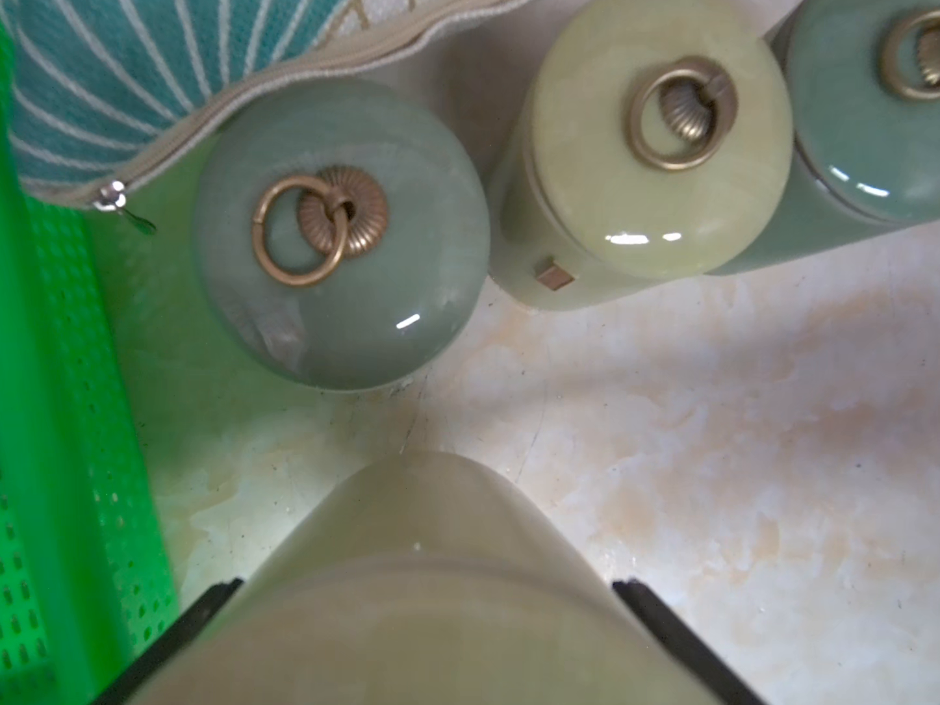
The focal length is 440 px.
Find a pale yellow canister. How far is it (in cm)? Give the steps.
Location: (636, 181)
Edge pixels: (525, 105), (769, 218)
Apparent span = √((769 − 525)² + (218 − 105)²) = 269 px
Actual span ≈ 7.5 cm
Distance from the camera = focal length × actual span ÷ apparent span = 440 × 7.5 ÷ 269 = 12.3 cm
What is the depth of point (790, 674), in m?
0.214
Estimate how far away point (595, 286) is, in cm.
14.6
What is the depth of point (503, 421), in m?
0.204
